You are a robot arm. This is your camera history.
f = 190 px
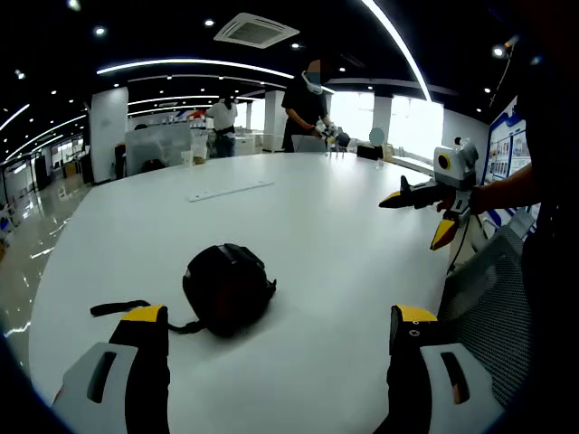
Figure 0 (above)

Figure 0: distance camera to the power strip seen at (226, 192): 56 cm
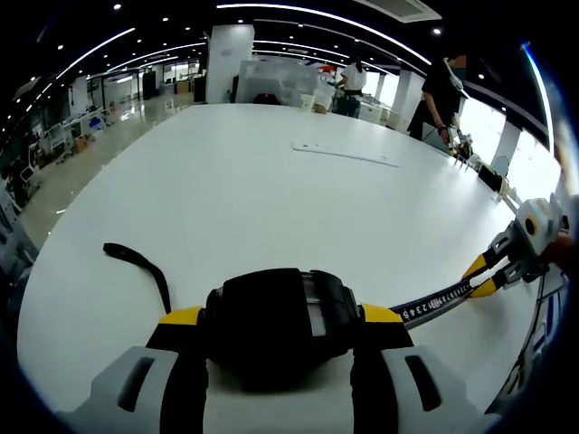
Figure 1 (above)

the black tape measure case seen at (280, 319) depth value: 7 cm
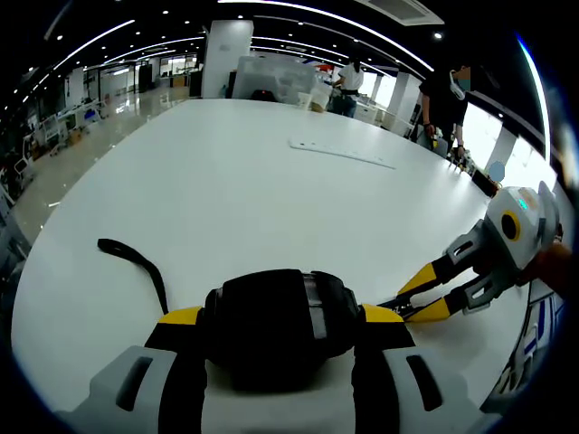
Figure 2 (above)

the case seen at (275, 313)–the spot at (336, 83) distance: 316 cm
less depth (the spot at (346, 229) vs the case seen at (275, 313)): the case seen at (275, 313)
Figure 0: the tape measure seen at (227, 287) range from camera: 16 cm
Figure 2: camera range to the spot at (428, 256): 23 cm
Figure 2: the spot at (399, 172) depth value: 45 cm
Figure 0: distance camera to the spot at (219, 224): 39 cm
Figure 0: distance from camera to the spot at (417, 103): 359 cm
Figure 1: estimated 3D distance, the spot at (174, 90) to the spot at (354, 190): 599 cm
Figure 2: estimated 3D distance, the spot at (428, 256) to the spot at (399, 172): 30 cm
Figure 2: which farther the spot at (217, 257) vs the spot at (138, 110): the spot at (138, 110)
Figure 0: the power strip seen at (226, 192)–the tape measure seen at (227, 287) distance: 45 cm
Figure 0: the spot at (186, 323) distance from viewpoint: 18 cm
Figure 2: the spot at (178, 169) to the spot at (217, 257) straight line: 19 cm
